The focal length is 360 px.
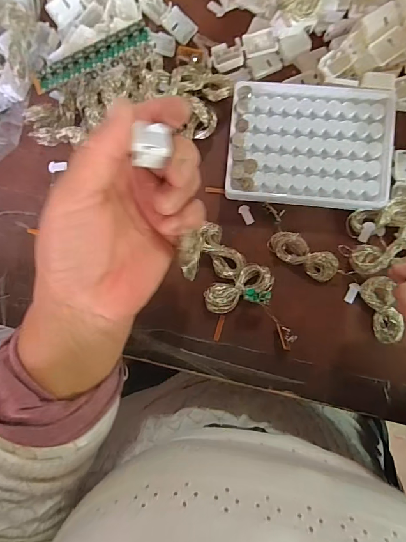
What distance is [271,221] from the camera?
1.023 ft

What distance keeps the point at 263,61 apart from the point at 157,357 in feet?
0.900

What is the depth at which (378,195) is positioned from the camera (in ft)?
0.960

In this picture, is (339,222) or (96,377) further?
(339,222)

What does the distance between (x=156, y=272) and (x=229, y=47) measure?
225 mm

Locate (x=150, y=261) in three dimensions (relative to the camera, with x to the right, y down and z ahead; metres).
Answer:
(-0.032, -0.006, 0.222)

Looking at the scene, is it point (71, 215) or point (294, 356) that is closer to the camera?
point (71, 215)

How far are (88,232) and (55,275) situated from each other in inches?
1.10

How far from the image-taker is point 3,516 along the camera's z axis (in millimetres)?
226

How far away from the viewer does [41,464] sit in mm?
221

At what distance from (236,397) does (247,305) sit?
0.337 ft

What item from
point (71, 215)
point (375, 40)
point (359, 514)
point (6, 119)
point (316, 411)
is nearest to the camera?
point (71, 215)

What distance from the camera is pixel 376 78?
0.293m

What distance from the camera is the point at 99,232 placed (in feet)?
0.619

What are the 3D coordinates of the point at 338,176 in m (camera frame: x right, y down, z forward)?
(0.110, -0.077, 0.296)

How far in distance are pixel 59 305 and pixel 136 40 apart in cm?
23.2

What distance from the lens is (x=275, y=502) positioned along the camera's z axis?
0.684 feet

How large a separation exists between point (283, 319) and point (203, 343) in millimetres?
71

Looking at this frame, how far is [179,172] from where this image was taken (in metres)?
0.192

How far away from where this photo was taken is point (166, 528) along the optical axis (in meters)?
0.193

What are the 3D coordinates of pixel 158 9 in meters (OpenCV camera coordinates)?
(-0.040, -0.237, 0.329)

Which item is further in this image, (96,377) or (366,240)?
(366,240)

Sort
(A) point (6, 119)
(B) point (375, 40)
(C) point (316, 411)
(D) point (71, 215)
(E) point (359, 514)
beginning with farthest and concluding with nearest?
(C) point (316, 411), (A) point (6, 119), (B) point (375, 40), (E) point (359, 514), (D) point (71, 215)
